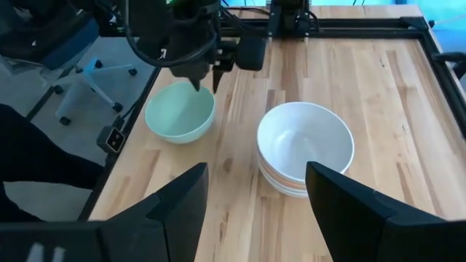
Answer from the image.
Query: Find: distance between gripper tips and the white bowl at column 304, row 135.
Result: 0.340 meters.
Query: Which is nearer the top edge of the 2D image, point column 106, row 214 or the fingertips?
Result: The fingertips.
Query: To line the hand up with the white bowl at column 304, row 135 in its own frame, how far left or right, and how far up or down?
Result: Right 0.113 meters / down 0.102 meters.
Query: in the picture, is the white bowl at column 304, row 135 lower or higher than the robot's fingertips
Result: Higher.
